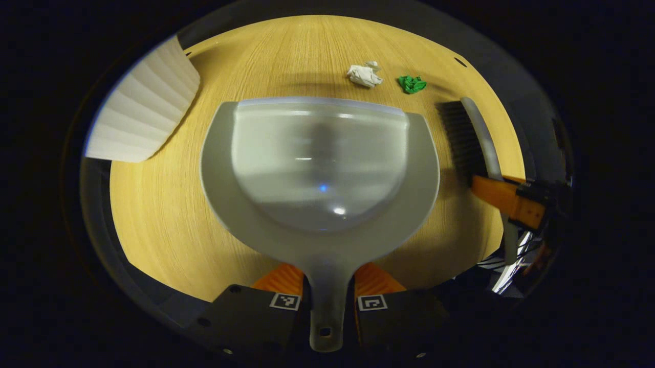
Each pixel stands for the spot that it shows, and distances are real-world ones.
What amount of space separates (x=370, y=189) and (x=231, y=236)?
0.501 ft

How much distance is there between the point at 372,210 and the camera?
148mm

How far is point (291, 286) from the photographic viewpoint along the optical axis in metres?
0.082

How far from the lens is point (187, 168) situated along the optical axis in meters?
0.140

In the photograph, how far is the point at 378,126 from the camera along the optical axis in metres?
0.151

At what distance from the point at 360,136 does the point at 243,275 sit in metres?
0.213

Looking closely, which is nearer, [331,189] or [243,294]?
[243,294]

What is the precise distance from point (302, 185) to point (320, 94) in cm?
11.9

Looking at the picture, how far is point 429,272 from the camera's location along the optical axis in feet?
0.533

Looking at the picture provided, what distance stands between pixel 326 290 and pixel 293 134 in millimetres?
151

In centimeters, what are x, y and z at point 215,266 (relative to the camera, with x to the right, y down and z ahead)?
(-13.3, 10.7, 13.9)

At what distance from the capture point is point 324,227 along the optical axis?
143 millimetres

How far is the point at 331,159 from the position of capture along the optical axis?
14.9cm

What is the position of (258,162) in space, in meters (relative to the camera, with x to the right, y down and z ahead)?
(-0.065, -0.026, 0.143)

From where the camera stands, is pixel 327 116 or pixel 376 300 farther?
pixel 327 116

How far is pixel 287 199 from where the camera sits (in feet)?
0.474

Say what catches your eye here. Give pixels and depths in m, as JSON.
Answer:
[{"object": "dustpan", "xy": [320, 174], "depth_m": 0.148}]
